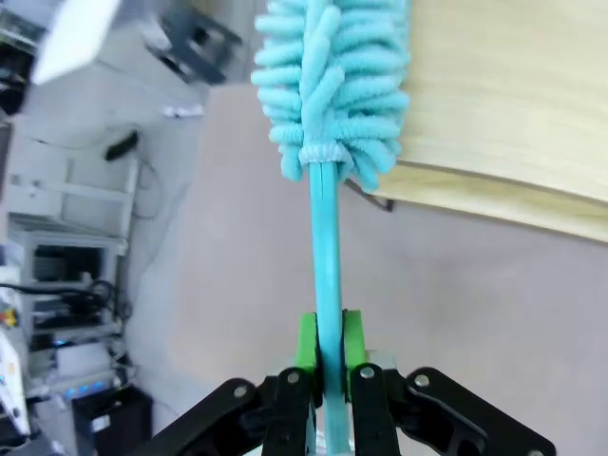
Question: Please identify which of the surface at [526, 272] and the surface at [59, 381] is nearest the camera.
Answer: I'd say the surface at [526, 272].

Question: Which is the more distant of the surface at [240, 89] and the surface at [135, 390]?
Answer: The surface at [135, 390], by depth.

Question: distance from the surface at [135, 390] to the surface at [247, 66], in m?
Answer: I get 2.09 metres.

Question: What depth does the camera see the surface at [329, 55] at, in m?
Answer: Looks like 0.12 metres.

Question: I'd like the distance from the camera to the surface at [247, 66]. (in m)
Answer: About 1.71 metres from the camera.

